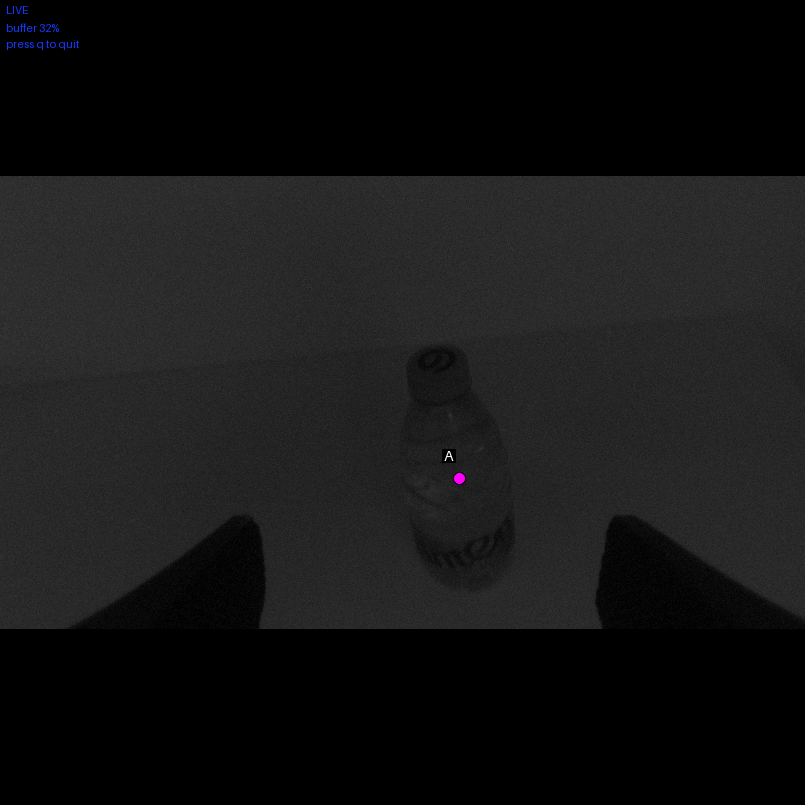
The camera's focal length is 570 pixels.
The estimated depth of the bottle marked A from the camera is 29.2 centimetres.
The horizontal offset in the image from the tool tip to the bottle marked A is 2.2 centimetres right.
